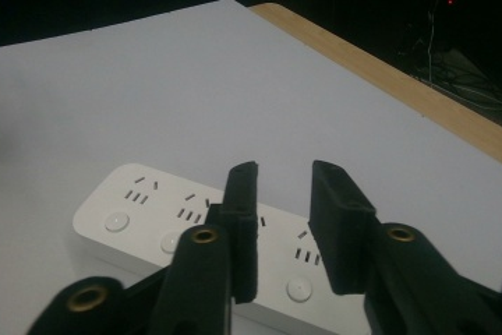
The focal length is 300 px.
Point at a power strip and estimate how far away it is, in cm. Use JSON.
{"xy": [147, 204], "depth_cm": 21.3}
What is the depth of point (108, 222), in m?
0.200
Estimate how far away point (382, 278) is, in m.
0.066
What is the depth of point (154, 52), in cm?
41.3
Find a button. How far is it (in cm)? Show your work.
Location: (299, 284)
Opposite edges: (299, 277), (299, 302)
Span in the image = 302 − 277 = 25 px
Real span ≈ 1.4 cm
Depth = focal length × real span ÷ span in the image = 300 × 1.4 ÷ 25 = 16.8 cm
